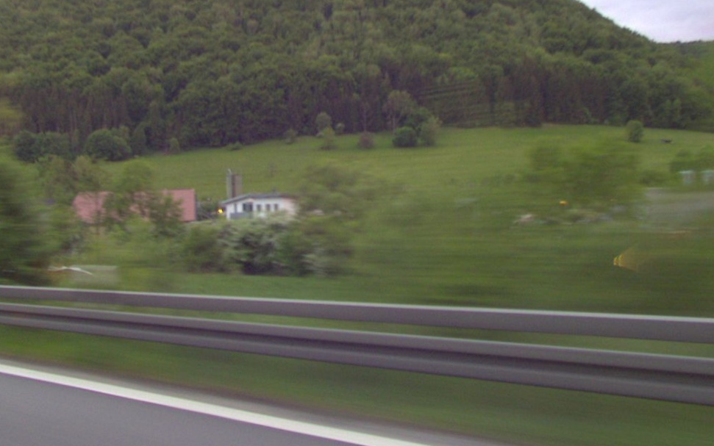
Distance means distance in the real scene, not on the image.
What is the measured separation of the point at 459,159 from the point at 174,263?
12814 mm

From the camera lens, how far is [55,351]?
943 cm

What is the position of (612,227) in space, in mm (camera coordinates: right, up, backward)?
(3222, -64, -9852)

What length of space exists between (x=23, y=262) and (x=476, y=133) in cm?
1734

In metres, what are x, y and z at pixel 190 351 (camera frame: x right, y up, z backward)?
(-2.06, -1.55, -8.88)

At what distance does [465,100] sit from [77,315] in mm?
6350

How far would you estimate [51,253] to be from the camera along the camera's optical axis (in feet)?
77.7

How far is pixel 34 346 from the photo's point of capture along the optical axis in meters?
9.82

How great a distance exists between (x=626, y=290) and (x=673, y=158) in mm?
6821

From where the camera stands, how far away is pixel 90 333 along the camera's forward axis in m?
9.04

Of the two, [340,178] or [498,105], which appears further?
[340,178]

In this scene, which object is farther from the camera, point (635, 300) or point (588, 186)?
point (588, 186)

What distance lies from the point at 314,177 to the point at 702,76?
6260 centimetres

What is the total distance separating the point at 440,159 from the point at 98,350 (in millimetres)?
7292

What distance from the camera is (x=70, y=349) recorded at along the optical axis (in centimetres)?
941

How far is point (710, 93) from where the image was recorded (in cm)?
1436

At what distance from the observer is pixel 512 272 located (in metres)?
10.5

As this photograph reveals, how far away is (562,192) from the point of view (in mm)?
65250

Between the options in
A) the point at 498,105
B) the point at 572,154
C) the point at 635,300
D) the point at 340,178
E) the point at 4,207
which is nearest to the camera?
the point at 635,300

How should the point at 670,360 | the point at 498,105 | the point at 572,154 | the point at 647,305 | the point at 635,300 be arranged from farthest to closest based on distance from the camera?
the point at 572,154 > the point at 498,105 > the point at 647,305 > the point at 635,300 > the point at 670,360

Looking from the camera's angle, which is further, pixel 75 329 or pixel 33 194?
pixel 33 194

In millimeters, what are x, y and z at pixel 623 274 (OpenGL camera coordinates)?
(3247, -626, -9517)

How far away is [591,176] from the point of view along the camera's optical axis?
59.8 metres
